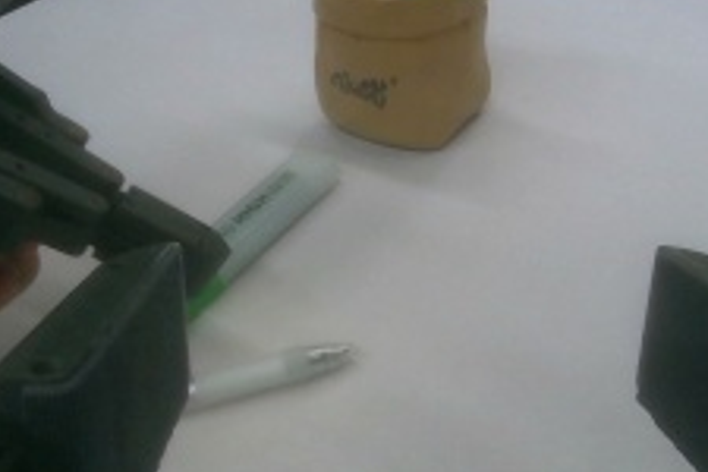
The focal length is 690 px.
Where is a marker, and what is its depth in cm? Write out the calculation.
Pixel: (284, 196)
Endpoints: (231, 207), (268, 246)
Size in the image = sqrt((268 - 231)**2 + (246 - 207)**2) = 54 px
Actual size ~ 2.3 cm
Distance = focal length * actual size / size in the image = 690 * 2.3 / 54 = 29.4 cm
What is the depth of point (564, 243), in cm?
26.6
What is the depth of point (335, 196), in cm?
31.1
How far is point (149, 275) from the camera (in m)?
0.087
